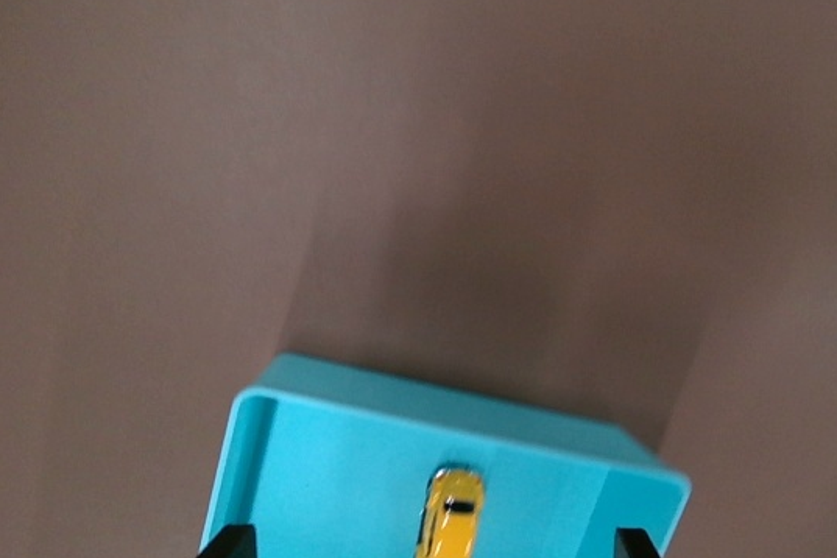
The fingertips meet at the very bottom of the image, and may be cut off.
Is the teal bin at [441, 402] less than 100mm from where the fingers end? no
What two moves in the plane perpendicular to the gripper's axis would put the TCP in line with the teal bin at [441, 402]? left: 1.4cm, down: 2.7cm
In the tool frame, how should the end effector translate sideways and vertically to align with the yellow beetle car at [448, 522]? left: 1.2cm, down: 13.1cm
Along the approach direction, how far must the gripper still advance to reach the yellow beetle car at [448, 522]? 29.8cm
